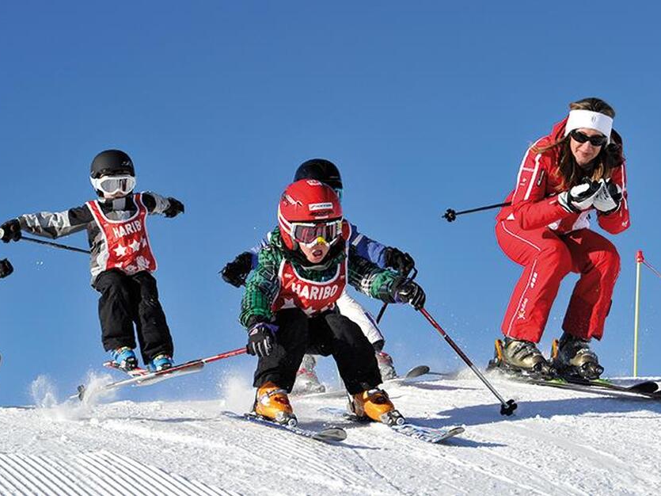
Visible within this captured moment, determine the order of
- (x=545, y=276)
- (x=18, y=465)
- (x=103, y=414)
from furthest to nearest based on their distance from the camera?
(x=545, y=276) → (x=103, y=414) → (x=18, y=465)

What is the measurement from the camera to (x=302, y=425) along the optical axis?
5.10 meters

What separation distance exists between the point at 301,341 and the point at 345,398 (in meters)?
1.58

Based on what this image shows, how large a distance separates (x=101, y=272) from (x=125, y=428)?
8.16 feet

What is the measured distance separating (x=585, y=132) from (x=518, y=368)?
1.59m

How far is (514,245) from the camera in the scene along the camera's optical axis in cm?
674

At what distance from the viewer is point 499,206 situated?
702 centimetres

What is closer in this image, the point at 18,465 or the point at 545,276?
the point at 18,465

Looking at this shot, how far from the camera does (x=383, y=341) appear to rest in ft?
23.4

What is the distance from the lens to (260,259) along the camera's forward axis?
17.3ft

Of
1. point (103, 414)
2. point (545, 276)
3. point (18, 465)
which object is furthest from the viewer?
point (545, 276)

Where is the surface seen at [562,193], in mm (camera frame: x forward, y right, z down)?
(6066, 1393, -326)

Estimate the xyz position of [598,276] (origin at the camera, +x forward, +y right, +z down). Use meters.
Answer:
(6.61, 1.75, 0.19)

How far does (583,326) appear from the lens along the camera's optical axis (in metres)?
6.68

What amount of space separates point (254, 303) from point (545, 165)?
7.87 feet

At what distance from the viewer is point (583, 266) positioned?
668 cm

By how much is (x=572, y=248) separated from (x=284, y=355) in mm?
2543

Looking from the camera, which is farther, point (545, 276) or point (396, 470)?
point (545, 276)

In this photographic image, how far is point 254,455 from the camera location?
410cm

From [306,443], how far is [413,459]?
479mm

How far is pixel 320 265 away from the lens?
5.23 m

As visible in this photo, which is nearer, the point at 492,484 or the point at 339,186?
the point at 492,484

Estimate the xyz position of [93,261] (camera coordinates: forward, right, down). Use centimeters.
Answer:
(706, -168, 10)
